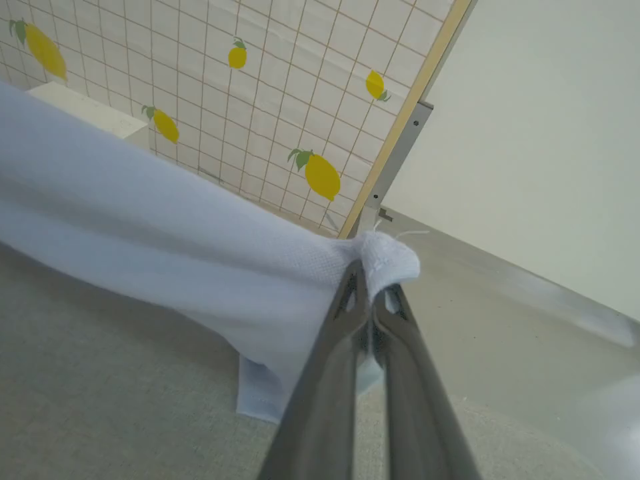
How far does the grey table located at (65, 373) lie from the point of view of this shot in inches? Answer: 7.9
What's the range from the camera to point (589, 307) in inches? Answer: 39.7
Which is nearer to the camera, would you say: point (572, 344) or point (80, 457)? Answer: point (80, 457)
